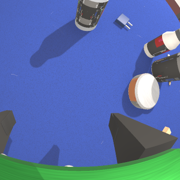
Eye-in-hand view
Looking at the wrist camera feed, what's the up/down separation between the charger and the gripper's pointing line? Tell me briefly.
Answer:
Target offset 15.9cm up.
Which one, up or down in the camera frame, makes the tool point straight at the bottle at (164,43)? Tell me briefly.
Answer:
Looks like up.
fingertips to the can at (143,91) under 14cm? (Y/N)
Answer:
N
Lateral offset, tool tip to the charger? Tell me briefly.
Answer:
It comes to 14.2cm to the right.
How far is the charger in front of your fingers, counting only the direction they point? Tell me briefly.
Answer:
Looks like 19.1cm.
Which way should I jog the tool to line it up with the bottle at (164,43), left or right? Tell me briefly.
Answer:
Right for the bottle at (164,43).
